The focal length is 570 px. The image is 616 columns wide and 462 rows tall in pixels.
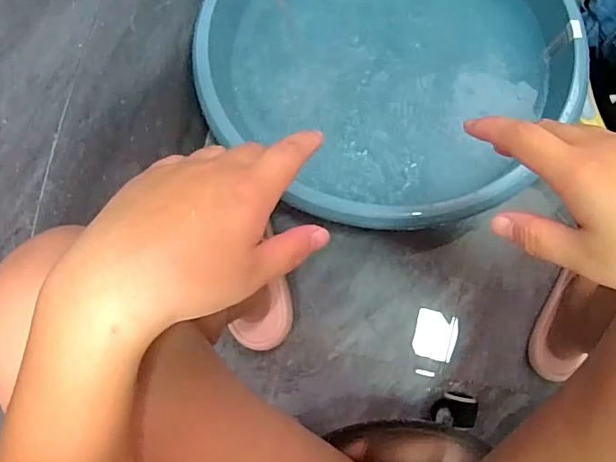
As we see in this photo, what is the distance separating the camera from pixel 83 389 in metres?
0.221

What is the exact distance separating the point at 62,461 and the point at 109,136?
0.369 meters

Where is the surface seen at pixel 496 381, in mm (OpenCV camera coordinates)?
(254, 198, 710)

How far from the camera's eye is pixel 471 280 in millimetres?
738

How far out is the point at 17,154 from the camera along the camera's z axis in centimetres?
38.8

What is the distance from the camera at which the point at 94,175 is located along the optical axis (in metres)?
0.517

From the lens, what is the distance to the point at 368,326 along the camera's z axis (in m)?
0.747

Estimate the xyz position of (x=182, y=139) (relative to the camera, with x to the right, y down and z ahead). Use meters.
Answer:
(-0.159, -0.119, 0.701)

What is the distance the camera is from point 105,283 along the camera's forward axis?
0.221 metres

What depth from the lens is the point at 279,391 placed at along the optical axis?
2.451 feet

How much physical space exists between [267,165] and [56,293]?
11.8 cm

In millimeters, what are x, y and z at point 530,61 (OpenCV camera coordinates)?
(297, -242, 710)

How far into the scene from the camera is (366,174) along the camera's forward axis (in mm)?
680

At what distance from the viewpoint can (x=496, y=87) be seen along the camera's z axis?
700mm
